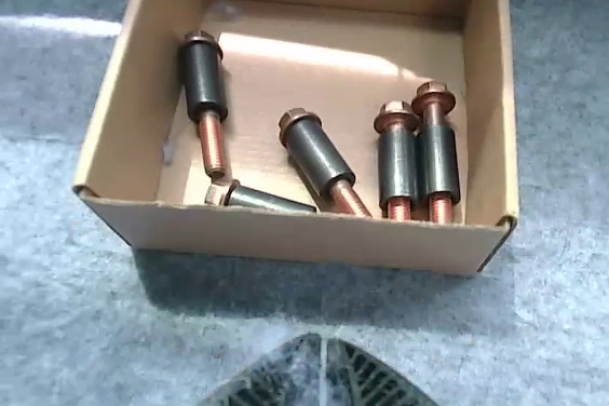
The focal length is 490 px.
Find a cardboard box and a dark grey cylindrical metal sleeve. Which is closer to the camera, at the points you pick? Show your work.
Cardboard box: pixel (332, 55), depth ≈ 25.2 cm
Dark grey cylindrical metal sleeve: pixel (310, 147), depth ≈ 20.9 cm
Compare the depths: 20.9 < 25.2
Answer: dark grey cylindrical metal sleeve
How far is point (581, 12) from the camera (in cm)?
27.2
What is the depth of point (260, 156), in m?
0.227
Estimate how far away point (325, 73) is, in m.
0.247
